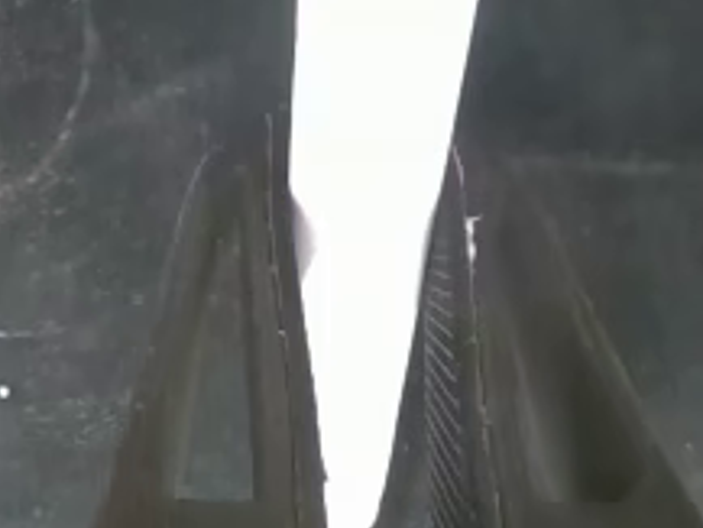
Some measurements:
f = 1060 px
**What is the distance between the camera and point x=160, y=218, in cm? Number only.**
12

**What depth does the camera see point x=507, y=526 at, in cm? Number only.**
8

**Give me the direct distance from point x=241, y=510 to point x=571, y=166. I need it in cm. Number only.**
6

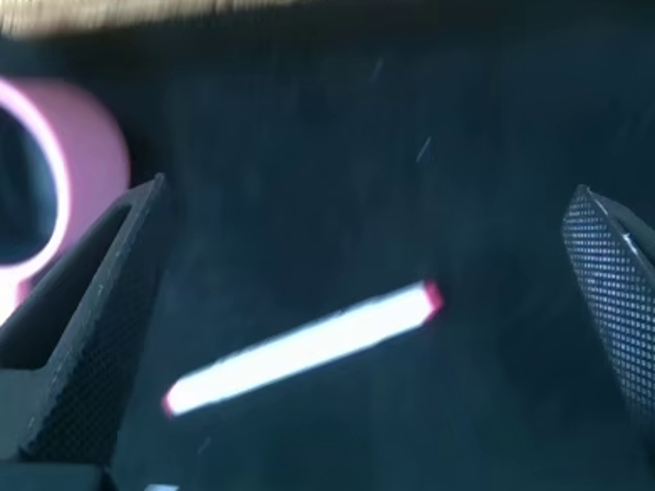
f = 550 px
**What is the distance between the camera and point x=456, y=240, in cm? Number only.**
24

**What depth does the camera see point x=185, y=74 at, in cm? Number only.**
25

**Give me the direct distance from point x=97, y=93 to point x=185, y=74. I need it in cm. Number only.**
5

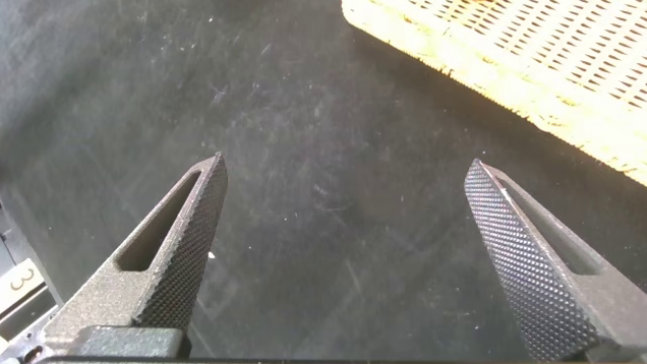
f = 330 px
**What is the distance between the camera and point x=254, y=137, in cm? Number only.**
34

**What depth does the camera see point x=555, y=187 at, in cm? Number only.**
24

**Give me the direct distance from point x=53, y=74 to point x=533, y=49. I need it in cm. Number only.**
60

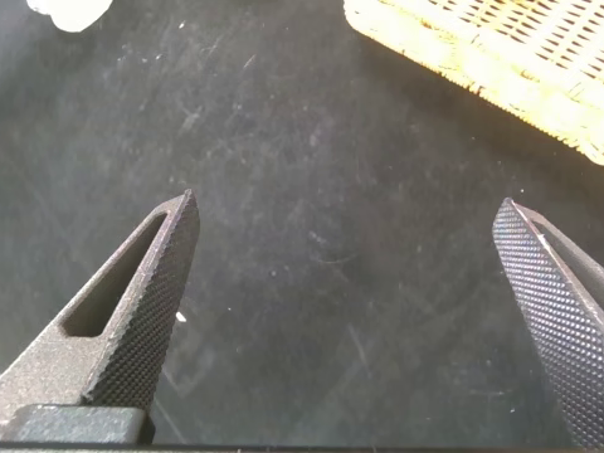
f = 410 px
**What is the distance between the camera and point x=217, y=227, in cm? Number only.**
34

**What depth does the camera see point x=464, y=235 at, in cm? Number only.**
26

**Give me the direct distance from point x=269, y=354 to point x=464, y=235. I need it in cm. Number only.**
16

